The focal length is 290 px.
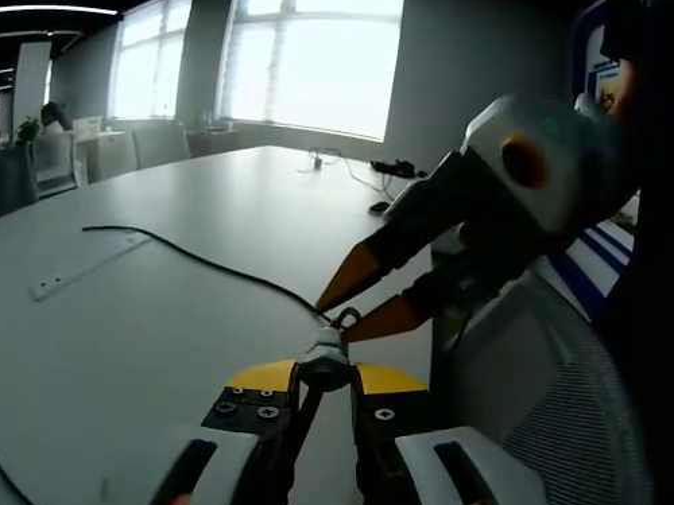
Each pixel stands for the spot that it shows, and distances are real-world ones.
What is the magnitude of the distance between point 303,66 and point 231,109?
94.5 cm

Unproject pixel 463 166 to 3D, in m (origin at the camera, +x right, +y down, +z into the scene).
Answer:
(0.079, -0.053, 0.160)

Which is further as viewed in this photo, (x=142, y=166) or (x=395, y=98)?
(x=395, y=98)

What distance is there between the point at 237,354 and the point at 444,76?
2.31m

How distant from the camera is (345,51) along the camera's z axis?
2.05 meters

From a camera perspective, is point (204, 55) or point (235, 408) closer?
point (235, 408)

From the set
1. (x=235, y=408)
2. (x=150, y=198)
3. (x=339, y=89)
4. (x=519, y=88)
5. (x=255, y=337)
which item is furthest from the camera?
(x=339, y=89)

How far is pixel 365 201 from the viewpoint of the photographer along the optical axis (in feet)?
3.29

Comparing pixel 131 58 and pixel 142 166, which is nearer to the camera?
pixel 142 166

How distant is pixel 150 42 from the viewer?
2.51 m

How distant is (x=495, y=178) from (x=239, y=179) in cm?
103.6

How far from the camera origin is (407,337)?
1.299 ft

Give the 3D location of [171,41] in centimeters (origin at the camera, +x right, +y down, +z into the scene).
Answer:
(-211.0, -270.5, 244.4)

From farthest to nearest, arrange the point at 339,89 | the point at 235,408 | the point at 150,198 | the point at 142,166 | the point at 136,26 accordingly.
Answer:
the point at 136,26, the point at 339,89, the point at 142,166, the point at 150,198, the point at 235,408

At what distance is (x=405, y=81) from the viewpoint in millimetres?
1926

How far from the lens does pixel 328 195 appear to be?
999 millimetres

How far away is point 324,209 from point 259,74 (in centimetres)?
234.8

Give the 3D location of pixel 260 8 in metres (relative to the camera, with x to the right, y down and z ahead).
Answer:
(-0.761, -2.511, 2.061)

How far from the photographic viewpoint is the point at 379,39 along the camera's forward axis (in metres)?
1.91

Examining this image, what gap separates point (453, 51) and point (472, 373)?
7.614 ft

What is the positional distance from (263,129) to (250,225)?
221.9 cm

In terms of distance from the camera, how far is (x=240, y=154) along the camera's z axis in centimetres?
157.3

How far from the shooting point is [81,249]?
41.5cm
